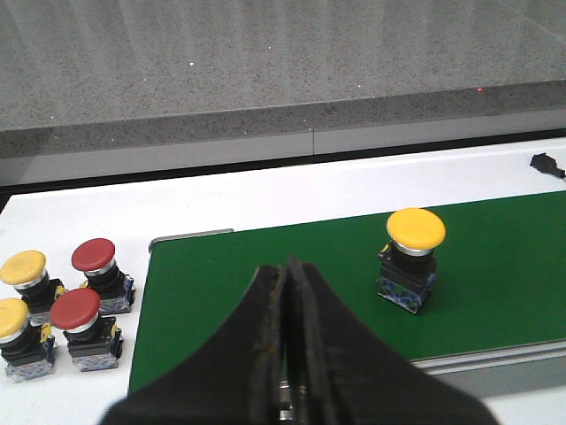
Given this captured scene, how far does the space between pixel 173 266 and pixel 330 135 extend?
0.288 m

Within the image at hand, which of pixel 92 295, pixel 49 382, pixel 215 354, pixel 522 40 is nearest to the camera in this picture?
pixel 215 354

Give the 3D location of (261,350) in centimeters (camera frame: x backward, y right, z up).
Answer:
(-7.4, -0.4, -2.7)

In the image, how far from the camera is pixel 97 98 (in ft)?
1.887

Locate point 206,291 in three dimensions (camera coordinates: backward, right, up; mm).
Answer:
(-360, -64, -82)

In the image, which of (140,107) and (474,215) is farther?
(140,107)

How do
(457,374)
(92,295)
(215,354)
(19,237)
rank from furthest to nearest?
(19,237) > (92,295) > (457,374) > (215,354)

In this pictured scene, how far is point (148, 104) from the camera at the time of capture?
0.554 meters

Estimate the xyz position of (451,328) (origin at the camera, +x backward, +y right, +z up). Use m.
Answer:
(-0.320, 0.123, -0.100)

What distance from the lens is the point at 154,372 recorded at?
1.010ft

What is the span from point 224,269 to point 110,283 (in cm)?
11.5

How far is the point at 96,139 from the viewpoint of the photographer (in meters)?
0.548

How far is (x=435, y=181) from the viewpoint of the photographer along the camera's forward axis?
556mm

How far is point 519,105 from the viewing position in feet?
1.854

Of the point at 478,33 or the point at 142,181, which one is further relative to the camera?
the point at 478,33

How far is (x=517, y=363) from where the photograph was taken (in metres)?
0.315

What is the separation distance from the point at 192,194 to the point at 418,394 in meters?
0.524

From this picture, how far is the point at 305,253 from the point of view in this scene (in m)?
0.386

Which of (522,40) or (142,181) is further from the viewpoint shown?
(522,40)

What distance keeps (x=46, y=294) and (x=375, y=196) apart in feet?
1.220

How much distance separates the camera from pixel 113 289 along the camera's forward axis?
411 mm

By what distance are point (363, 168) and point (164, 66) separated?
32.6cm

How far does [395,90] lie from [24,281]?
0.449m
